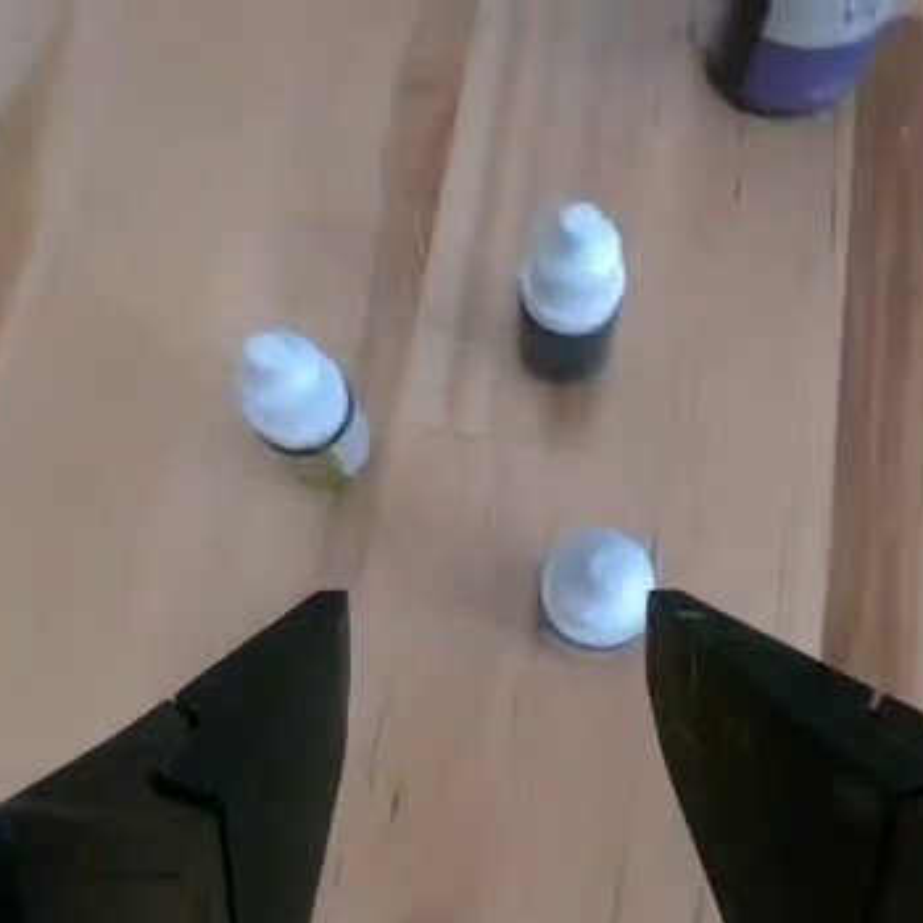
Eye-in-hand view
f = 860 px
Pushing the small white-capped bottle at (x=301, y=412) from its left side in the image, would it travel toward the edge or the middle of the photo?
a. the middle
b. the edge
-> a
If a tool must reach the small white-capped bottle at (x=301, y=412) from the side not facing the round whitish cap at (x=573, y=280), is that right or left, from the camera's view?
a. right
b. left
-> b
